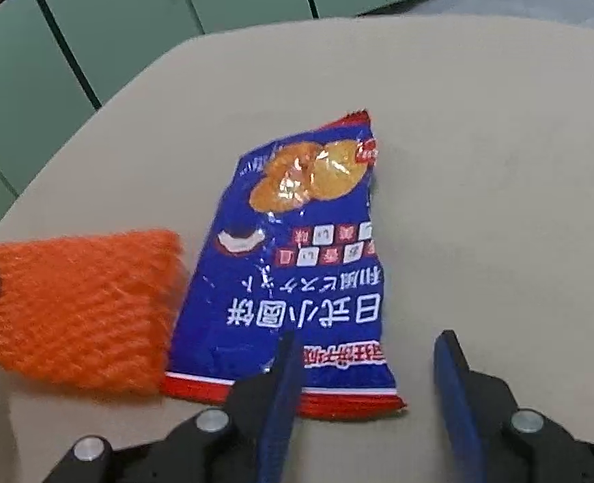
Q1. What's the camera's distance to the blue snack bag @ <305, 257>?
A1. 158 millimeters

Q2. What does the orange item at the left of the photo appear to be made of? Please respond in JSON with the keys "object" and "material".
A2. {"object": "orange textured item", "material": "foam or plastic netting"}

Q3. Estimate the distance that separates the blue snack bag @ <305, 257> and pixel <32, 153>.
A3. 1435 millimeters

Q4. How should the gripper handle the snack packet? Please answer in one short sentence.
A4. Grasp it gently to avoid crushing the contents or tearing the wrapper.

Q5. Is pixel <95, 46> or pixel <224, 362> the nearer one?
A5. Pixel <224, 362>

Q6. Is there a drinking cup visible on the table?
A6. No, there is not.

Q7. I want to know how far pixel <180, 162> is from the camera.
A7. 244 millimeters

